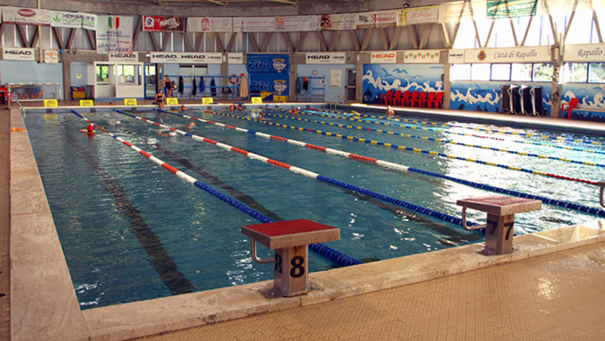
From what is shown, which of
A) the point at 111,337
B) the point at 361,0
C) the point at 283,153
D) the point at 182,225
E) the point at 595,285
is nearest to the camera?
the point at 111,337

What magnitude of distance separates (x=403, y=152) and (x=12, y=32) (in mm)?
23477

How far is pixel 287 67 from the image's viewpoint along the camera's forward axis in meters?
31.1

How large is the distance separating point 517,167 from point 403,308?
316 inches

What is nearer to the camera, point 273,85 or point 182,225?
point 182,225

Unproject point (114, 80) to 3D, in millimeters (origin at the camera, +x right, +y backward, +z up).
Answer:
(-10482, -30045, 5004)

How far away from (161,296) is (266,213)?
2.72 m

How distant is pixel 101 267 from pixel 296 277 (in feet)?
7.79

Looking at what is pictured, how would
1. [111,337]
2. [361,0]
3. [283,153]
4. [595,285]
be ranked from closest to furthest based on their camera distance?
[111,337] < [595,285] < [283,153] < [361,0]

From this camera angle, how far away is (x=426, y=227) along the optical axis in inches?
252

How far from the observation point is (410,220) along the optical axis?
6.70m

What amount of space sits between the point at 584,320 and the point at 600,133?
15272 millimetres

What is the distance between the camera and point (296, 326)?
311 cm

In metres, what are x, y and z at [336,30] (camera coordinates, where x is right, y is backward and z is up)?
(1.83, -28.85, 7.59)

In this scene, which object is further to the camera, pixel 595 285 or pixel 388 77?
pixel 388 77

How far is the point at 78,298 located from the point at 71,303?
41.1 inches

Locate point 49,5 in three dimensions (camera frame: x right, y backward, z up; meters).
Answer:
(-13.06, -27.93, 8.55)

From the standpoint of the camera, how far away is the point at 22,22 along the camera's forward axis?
26648mm

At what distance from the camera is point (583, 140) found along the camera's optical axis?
15.2m

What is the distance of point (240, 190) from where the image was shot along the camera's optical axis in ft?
27.3

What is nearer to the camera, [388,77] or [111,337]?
[111,337]

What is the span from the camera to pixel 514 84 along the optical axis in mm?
22655

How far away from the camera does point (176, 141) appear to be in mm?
13893
